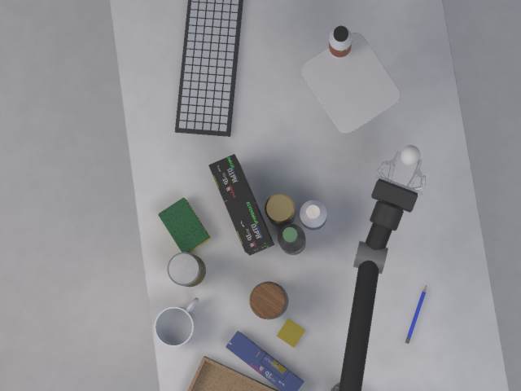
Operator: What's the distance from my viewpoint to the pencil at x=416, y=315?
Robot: 224 cm
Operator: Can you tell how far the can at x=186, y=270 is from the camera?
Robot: 218 cm
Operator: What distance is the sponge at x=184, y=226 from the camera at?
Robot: 227 cm
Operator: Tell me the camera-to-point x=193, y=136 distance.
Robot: 233 cm
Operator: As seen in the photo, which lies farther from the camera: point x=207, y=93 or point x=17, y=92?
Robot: Point x=17, y=92
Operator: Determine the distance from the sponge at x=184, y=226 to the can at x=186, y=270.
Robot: 13 cm
